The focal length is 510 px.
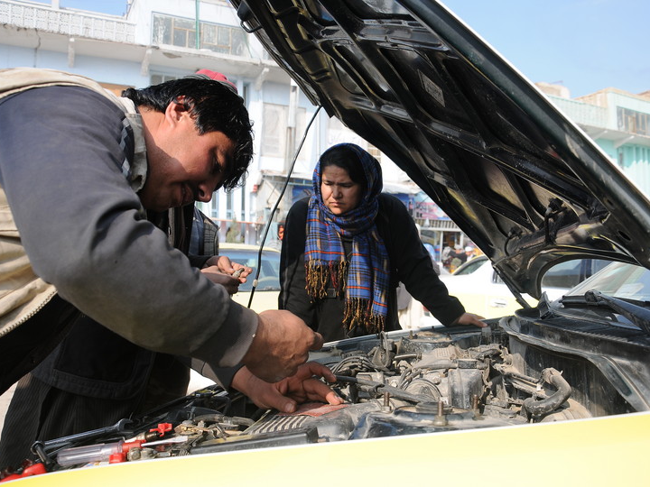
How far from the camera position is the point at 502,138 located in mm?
1569

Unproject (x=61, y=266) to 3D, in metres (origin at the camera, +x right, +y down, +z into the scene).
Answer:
(-0.51, 0.04, 1.00)

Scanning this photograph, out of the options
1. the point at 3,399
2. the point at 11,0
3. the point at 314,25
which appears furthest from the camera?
the point at 11,0

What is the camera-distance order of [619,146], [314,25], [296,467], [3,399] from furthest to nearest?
[619,146] > [3,399] > [314,25] > [296,467]

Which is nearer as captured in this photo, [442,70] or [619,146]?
[442,70]

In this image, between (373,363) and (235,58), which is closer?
(373,363)

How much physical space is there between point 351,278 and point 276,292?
3.34 m

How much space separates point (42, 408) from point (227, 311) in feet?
4.38

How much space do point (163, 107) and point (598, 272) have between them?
220cm

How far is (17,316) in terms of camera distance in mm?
1306

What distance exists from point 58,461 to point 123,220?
770 mm

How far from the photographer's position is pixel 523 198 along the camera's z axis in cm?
194

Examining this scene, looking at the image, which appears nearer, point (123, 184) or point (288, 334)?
point (123, 184)

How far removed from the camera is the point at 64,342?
2.09 meters

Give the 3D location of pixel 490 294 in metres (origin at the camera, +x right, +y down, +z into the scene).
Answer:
(2.11, 0.65, 6.48)

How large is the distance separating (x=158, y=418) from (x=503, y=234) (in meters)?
1.74

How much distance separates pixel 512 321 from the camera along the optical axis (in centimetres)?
223

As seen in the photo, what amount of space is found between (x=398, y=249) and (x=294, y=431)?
2316 mm

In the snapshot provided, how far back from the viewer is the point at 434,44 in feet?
4.34

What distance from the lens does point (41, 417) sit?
2055mm

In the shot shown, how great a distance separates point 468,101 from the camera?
155 centimetres

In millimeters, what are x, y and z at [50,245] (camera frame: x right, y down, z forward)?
(-529, 4, 1001)

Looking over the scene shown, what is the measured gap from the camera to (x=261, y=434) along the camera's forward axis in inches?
51.1
